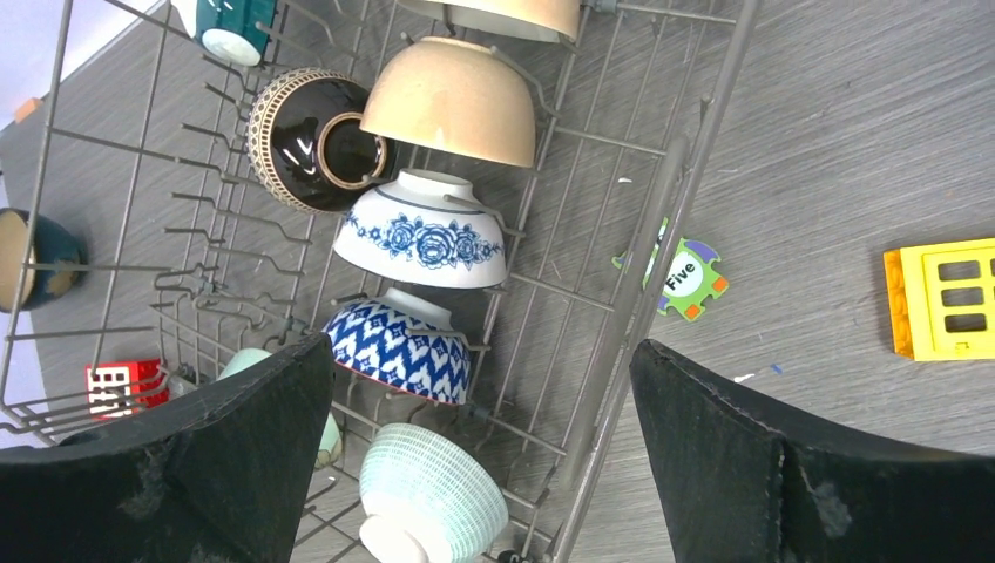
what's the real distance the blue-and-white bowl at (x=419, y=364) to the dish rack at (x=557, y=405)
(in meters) 0.132
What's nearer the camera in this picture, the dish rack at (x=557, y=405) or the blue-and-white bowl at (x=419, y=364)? blue-and-white bowl
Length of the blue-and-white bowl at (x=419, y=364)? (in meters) 0.095
